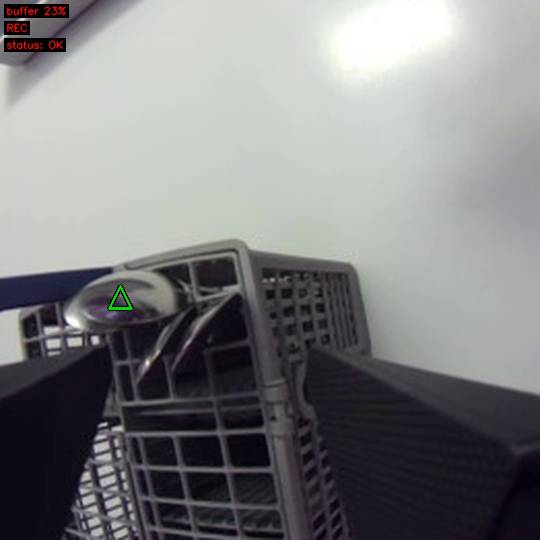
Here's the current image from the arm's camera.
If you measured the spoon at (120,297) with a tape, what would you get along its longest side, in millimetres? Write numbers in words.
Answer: Forty-one millimetres
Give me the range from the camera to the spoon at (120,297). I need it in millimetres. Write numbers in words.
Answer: One hundred fifty-five millimetres
